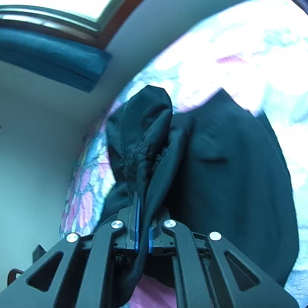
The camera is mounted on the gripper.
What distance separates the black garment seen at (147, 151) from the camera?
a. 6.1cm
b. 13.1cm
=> b
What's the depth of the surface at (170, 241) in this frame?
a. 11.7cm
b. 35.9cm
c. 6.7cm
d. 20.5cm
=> c
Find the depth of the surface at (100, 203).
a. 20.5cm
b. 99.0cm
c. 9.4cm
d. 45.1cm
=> d
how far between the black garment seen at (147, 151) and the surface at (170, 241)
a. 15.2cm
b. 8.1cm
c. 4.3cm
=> b
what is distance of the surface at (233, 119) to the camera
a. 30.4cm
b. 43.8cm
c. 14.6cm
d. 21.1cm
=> c
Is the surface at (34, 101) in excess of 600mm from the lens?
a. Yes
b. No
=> a
